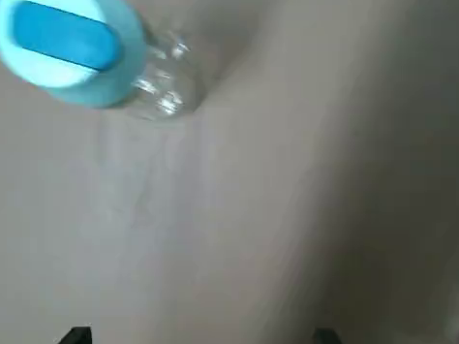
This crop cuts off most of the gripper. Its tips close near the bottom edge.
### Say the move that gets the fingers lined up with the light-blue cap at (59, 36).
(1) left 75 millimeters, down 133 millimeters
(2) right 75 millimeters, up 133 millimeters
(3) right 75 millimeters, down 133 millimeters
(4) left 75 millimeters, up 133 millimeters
4

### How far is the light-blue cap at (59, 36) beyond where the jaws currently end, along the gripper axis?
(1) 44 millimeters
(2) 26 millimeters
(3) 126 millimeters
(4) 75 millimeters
1

